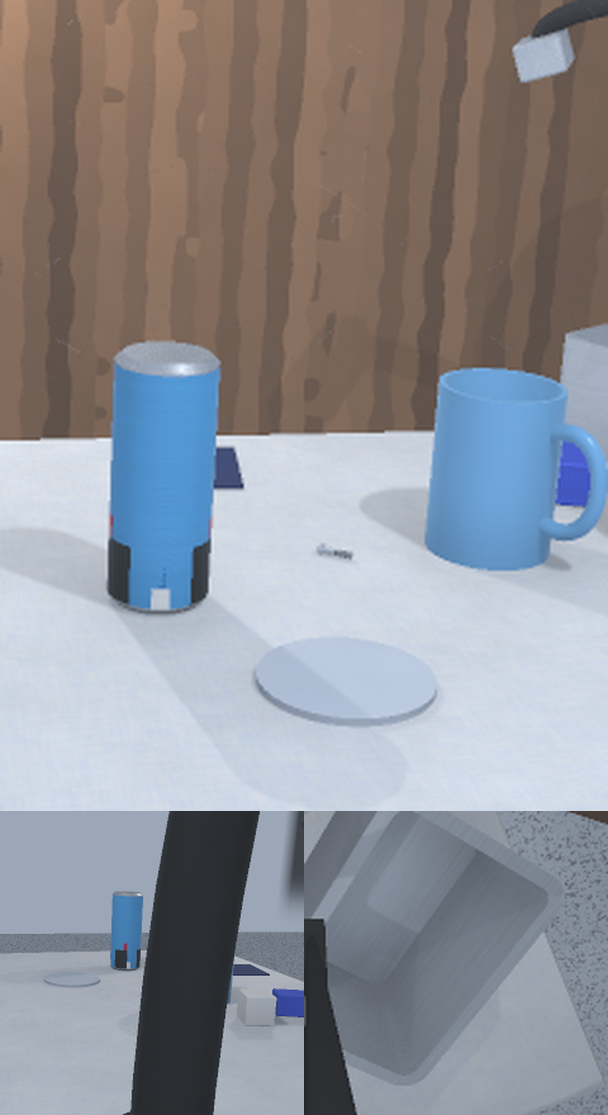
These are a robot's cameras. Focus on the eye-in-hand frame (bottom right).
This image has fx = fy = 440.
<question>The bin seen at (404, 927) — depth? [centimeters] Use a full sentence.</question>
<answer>The bin seen at (404, 927) sits 29.6 cm from the camera.</answer>
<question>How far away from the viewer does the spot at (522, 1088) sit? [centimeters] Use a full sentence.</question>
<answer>The z-distance from the camera to the spot at (522, 1088) is 40.4 cm.</answer>
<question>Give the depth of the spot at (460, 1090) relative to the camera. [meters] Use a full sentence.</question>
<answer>The range from the camera to the spot at (460, 1090) is 0.386 m.</answer>
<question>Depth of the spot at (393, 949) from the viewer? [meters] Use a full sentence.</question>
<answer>The camera sees the spot at (393, 949) at a depth of 0.302 m.</answer>
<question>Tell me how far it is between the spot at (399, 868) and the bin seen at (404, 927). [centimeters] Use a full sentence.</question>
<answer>The Euclidean distance from the spot at (399, 868) to the bin seen at (404, 927) measures 4.1 cm.</answer>
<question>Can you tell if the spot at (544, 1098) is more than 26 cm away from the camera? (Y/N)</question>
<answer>Y.</answer>
